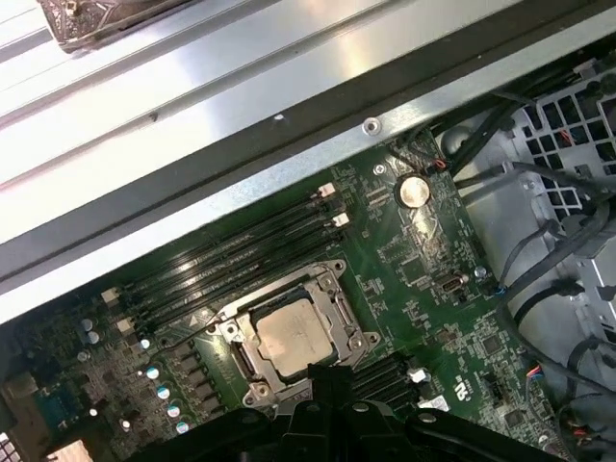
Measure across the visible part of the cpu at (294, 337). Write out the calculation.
Real size ≈ 4.4 cm
Edges: (261, 354), (321, 324)
Size in the image = √((321 - 261)² + (354 - 324)²) = 67 px
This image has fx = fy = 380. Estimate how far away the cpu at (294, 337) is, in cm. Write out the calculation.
Distance from the camera = focal length × real size / size in the image = 380 × 4.4 / 67 = 25.0 cm
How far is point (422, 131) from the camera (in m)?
0.256
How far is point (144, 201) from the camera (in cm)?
10.1
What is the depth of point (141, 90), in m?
0.267
